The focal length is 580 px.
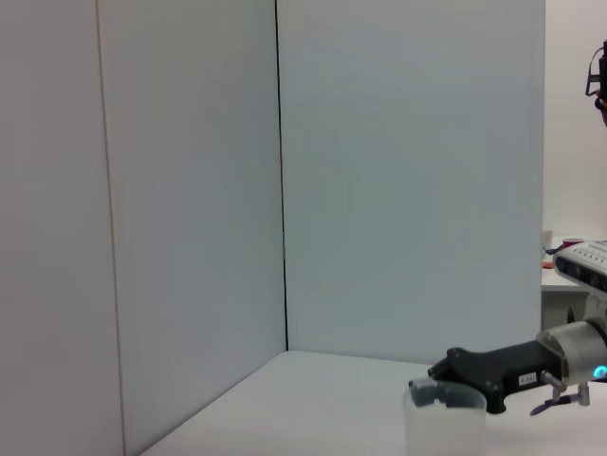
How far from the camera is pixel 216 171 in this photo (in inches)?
29.75

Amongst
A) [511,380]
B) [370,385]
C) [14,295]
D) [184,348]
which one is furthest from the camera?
[370,385]

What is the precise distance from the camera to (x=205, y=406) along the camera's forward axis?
75.6cm

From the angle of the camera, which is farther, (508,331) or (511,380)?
(508,331)

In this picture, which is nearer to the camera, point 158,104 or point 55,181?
point 55,181

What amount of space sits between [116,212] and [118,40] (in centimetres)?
17.1

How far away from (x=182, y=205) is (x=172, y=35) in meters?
0.194

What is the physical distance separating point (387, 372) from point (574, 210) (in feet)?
6.102

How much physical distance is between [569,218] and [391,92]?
1.853 meters

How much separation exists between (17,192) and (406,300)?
0.592m

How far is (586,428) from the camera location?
0.660 metres

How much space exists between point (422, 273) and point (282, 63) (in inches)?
15.44

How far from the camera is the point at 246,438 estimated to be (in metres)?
0.668

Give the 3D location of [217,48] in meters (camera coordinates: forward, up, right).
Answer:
(0.749, 0.234, -0.102)

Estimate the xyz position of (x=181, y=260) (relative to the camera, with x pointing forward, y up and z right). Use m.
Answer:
(0.692, -0.036, -0.138)

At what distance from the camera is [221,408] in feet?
2.471

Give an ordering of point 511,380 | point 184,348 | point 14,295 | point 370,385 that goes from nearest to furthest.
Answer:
point 14,295 < point 511,380 < point 184,348 < point 370,385

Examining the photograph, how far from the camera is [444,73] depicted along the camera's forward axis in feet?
2.697

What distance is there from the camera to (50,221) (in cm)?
51.1

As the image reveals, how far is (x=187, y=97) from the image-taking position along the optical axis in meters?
0.689

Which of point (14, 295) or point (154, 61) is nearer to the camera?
point (14, 295)

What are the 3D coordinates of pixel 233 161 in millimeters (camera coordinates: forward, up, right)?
(796, 96, -87)

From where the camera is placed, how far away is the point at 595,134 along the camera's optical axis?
7.642 feet
